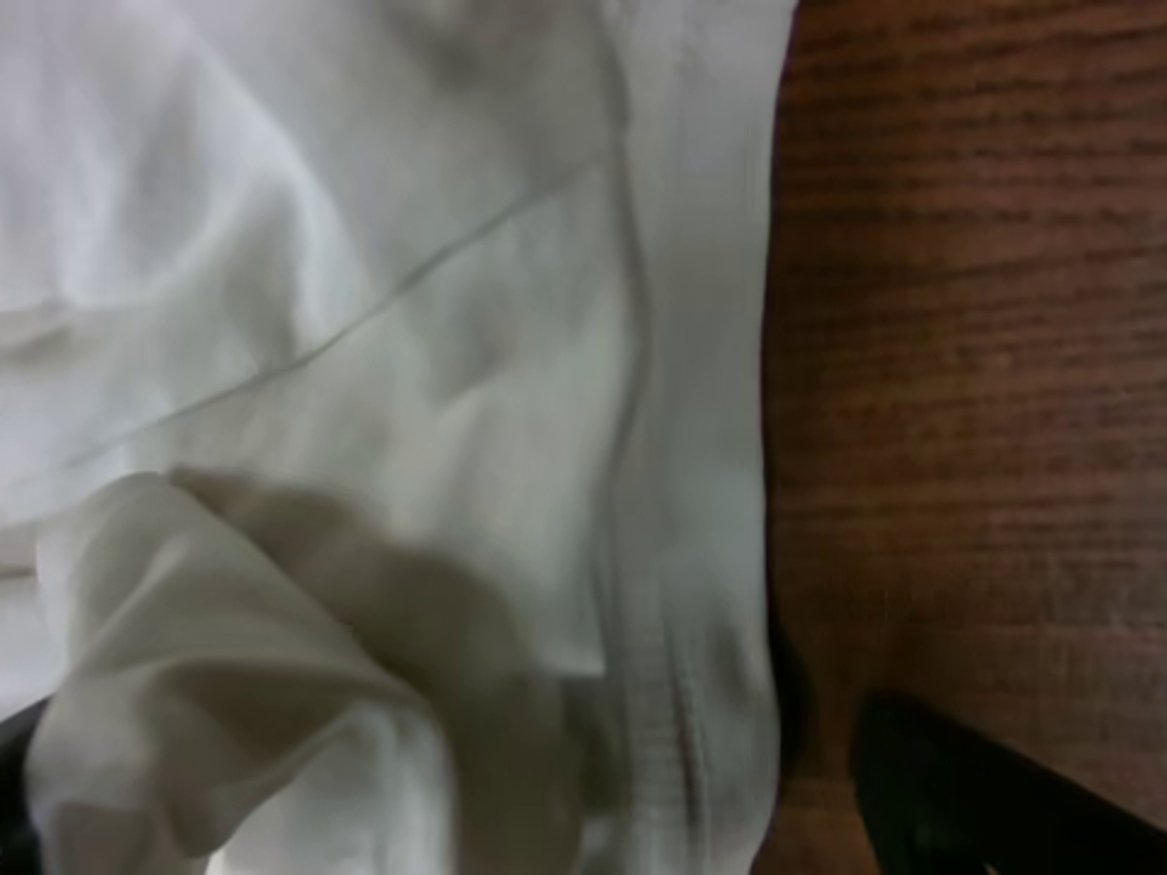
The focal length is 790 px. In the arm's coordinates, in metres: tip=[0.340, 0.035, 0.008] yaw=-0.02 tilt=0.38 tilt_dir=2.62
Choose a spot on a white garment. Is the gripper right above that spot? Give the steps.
White garment: at (290, 253)
Going straight down, the gripper lands at: (517, 694)
Gap right in the image ~ -0.032 m
Gap up in the image ~ 0.055 m
Image right, in the arm's axes = (cos(yaw), sin(yaw)) = (cos(-0.02), sin(-0.02)) = (1.000, -0.020)
Image up, in the arm's axes = (-sin(yaw), cos(yaw)) = (0.020, 1.000)
Move = gap right * image right + gap up * image up = -0.032 * (1.000, -0.020) + 0.055 * (0.020, 1.000) = (-0.031, 0.056) m
Goal = tip + move = (0.340, 0.035) + (-0.031, 0.056) = (0.309, 0.091) m
Distance to move = sqrt((-0.031)**2 + 0.056**2) = 0.064 m
Lined up (within 0.02 m)? 0.064 >= 0.02, so no
